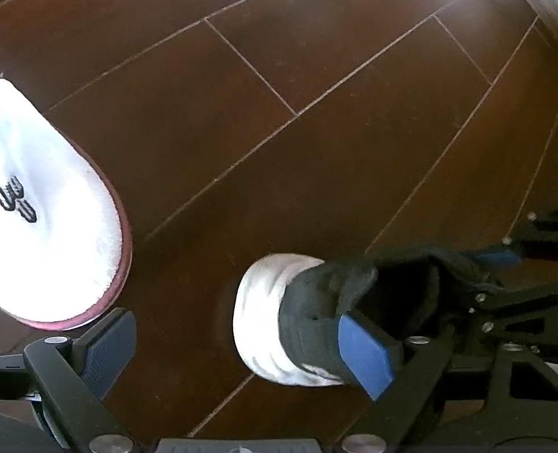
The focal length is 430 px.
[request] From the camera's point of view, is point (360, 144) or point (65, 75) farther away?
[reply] point (360, 144)
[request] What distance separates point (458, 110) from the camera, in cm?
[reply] 45.0 cm
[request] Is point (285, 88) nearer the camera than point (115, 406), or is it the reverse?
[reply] point (115, 406)
